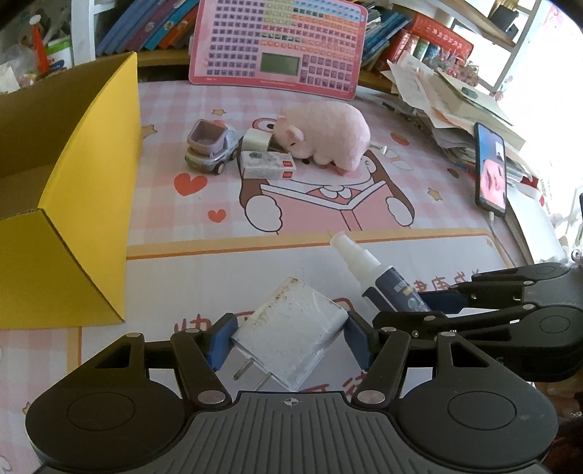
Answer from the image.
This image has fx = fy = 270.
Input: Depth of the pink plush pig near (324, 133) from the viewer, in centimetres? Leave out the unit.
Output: 26.6
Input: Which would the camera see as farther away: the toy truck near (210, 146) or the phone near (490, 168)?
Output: phone
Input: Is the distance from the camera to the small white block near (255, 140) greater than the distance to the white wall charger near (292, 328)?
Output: Yes.
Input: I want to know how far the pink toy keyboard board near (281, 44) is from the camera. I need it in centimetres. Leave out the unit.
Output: 38.2
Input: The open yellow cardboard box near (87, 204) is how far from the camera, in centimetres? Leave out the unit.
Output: 11.4
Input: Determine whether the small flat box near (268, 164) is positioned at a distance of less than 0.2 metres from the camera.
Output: No.
